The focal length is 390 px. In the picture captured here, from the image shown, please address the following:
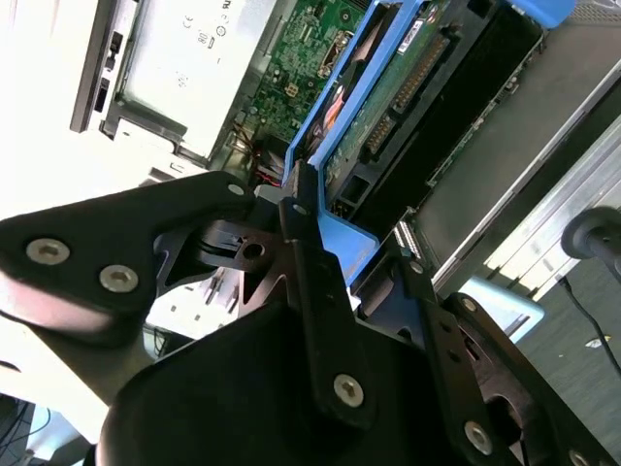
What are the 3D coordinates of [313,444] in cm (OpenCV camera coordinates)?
(0.1, 3.5, 6.2)

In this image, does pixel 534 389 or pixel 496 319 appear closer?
pixel 534 389

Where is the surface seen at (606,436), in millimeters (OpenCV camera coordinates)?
(1685, 1169, 2157)

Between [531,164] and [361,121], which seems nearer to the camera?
[361,121]

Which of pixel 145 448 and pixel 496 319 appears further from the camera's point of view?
pixel 496 319

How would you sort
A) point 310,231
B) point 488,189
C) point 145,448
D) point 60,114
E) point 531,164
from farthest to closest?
1. point 488,189
2. point 531,164
3. point 60,114
4. point 310,231
5. point 145,448

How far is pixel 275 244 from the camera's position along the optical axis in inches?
4.35

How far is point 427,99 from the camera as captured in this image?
12.1 centimetres

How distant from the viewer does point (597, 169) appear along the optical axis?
48.9 cm

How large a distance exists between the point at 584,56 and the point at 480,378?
0.351 meters

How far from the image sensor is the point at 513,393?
0.097 metres

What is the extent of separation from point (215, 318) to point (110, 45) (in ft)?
1.446

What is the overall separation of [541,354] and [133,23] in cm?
214.2

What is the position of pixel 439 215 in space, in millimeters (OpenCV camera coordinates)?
(146, -17, 433)

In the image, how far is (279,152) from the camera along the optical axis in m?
0.382

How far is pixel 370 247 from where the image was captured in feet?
0.442

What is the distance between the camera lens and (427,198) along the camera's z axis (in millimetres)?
491

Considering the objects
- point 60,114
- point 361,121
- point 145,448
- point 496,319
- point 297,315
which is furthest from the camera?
point 496,319

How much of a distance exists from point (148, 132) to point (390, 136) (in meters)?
0.226

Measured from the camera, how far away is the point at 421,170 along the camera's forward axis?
133 mm

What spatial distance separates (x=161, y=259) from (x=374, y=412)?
59mm

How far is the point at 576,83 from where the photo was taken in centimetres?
31.5
